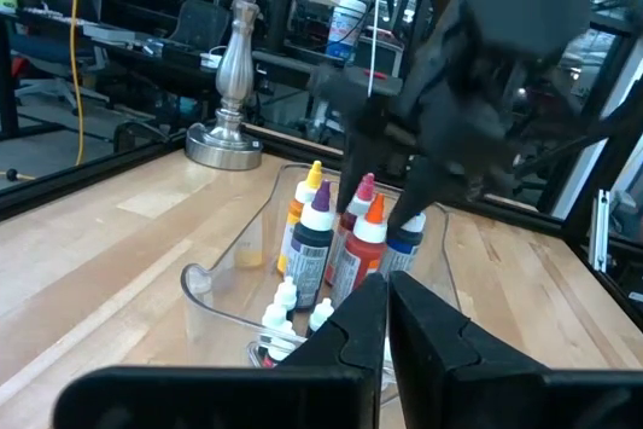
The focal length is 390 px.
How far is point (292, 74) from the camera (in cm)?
112.9
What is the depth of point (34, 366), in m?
0.245
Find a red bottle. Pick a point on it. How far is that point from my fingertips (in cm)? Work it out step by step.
Where the fingertips would meet: at (388, 289), depth ≈ 11.0 cm
Red bottle: at (361, 255), depth ≈ 34.3 cm
Ahead = object depth - fingertip depth = 34.3 - 11.0 = 23.3 cm
Right of the fingertips ≈ -0.2 cm
Down from the fingertips ≈ 1.1 cm
Straight-line distance = sqrt(ahead^2 + right^2 + down^2) = sqrt(23.3^2 + (-0.2)^2 + 1.1^2) = 23.3 cm
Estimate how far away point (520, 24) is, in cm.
20.6
